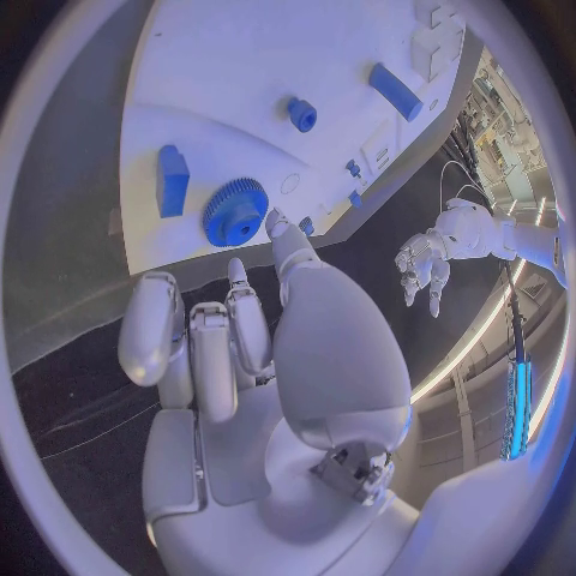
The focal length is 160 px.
1. Tell me how far it is between point x=246, y=232 and point x=335, y=159.
A: 12.5 cm
B: 25.0 cm
A
2. Give the depth of the blue gear seen at x=234, y=213 relative to the camera.
A: 11.6 cm
B: 7.0 cm
A
3. How far into the scene is point x=143, y=249, counting from the camera?
A: 20.4 cm
B: 9.6 cm
B
4. If I'm looking through this camera, how far away is point x=149, y=235?
A: 1.6 cm
B: 2.9 cm
C: 9.3 cm
D: 5.2 cm
C
5. farther from camera: point x=241, y=177 or point x=335, y=159?
A: point x=335, y=159
B: point x=241, y=177
A
6. Is point x=259, y=133 nearer than 4 cm to the camera or not?
A: No
B: Yes
A
